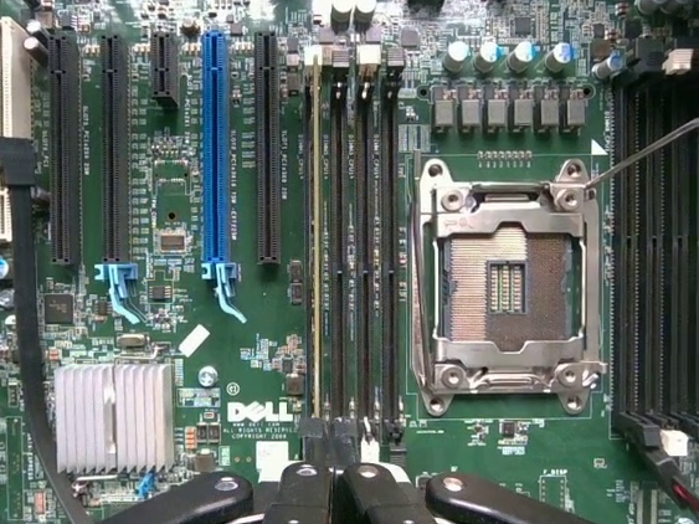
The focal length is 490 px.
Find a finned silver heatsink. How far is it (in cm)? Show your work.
Pixel: (112, 407)
Edge pixels: (56, 419), (172, 416)
Size in the image = √((172 − 56)² + (419 − 416)²) = 116 px
Real size ≈ 4.5 cm
Distance from the camera = focal length × real size / size in the image = 490 × 4.5 / 116 = 19.0 cm
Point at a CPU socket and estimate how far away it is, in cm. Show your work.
Pixel: (504, 262)
Edge pixels: (507, 183), (509, 393)
Size in the image = √((509 − 507)² + (393 − 183)²) = 210 px
Real size ≈ 8.3 cm
Distance from the camera = focal length × real size / size in the image = 490 × 8.3 / 210 = 19.4 cm
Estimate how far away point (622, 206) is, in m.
0.191
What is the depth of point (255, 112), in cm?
19.6
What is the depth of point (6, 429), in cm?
20.1
